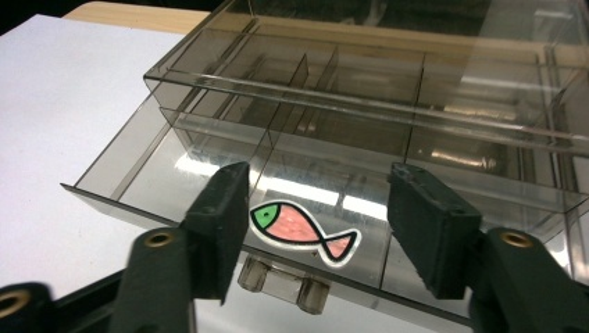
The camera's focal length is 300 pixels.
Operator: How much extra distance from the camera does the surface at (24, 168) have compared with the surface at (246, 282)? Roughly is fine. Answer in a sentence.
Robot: The surface at (24, 168) sits 17 cm further back.
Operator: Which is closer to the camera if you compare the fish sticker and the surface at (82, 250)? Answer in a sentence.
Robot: The closer one is the fish sticker.
